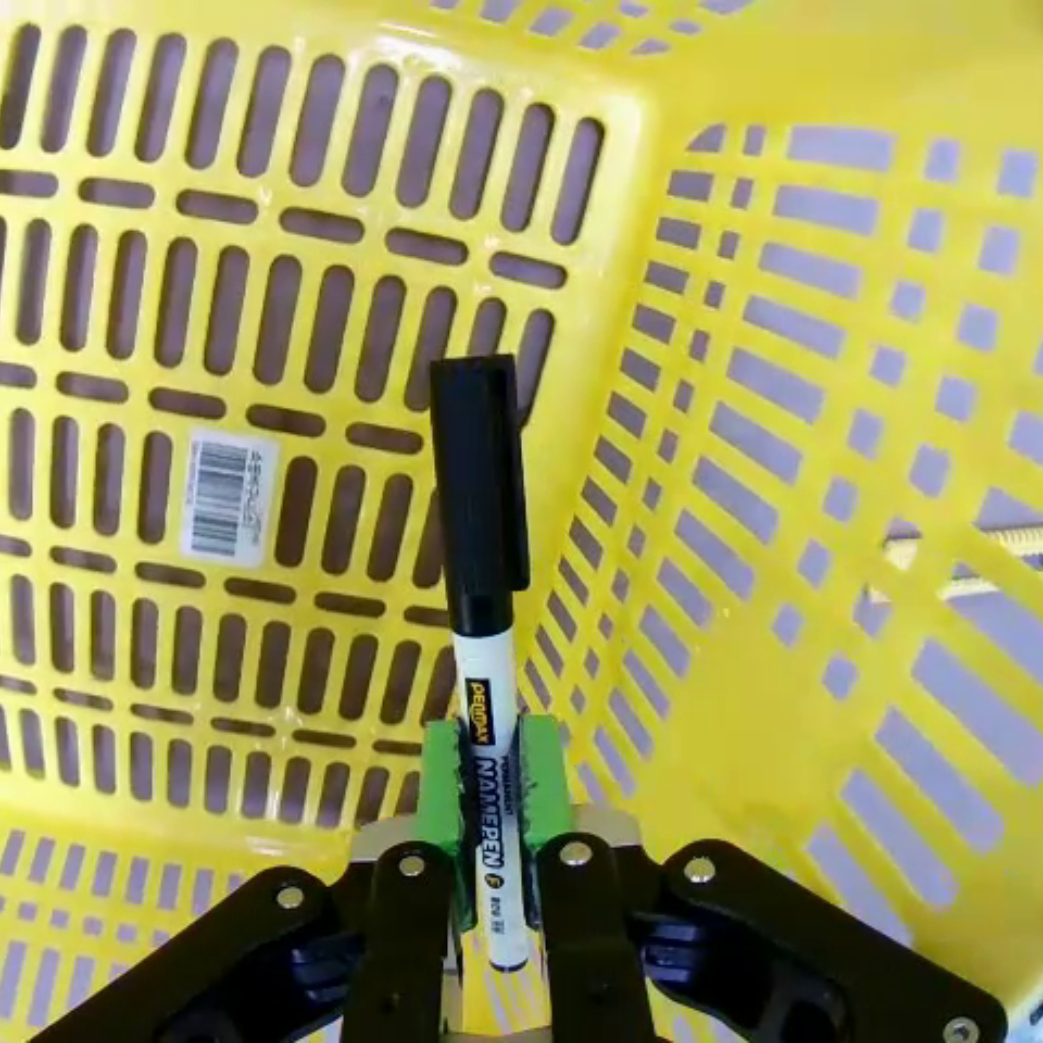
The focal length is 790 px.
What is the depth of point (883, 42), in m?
0.092
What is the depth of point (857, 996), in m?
0.068
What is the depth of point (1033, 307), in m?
0.074
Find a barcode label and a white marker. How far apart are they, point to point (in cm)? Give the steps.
Barcode label: pixel (233, 492), depth ≈ 21.6 cm
White marker: pixel (481, 589), depth ≈ 13.5 cm
Offset in the image plane ≈ 6.9 cm
Depth offset = 21.6 - 13.5 = 8.1 cm
Total distance = √(offset in the image plane² + depth offset²) = √(6.9² + 8.1²) = 10.6 cm
